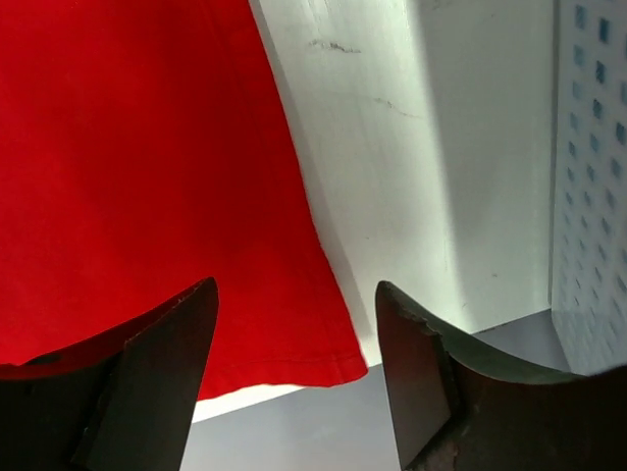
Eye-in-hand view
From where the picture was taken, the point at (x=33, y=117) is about 5.0 in away.
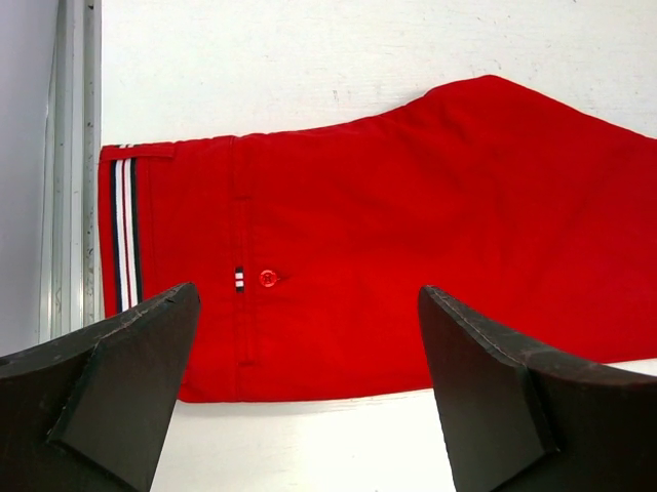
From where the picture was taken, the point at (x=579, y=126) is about 15.9 in away.
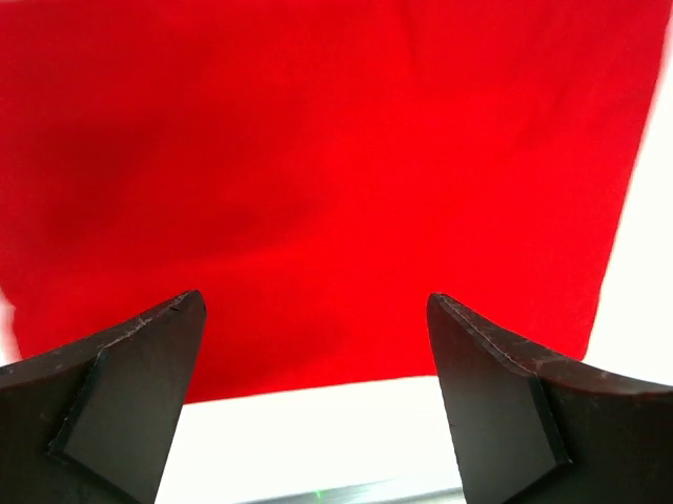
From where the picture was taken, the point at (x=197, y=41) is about 7.6 in away.
